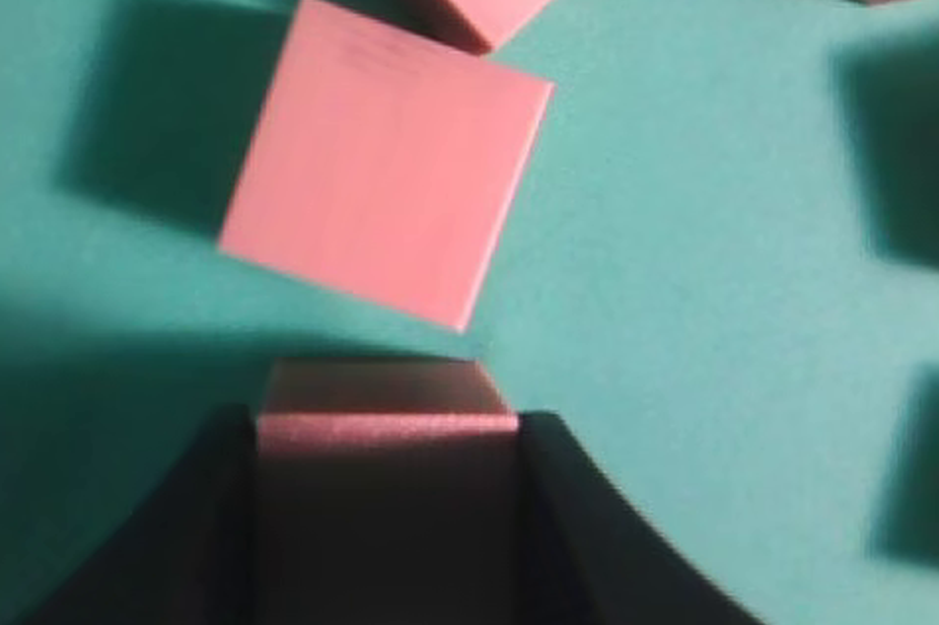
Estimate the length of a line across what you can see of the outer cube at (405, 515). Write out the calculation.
Real size ≈ 2.9 cm
Edges: (259, 515), (515, 515)
Size in the image = 515 - 259 = 256 px
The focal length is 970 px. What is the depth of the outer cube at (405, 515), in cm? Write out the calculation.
Depth = focal length · real size / size in the image = 970 · 2.9 / 256 = 11.0 cm
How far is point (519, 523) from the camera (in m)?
0.11
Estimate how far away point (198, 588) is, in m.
0.09
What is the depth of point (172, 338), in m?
0.14
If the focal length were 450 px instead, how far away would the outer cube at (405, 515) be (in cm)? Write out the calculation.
Depth = focal length · real size / size in the image = 450 · 2.9 / 256 = 5.1 cm
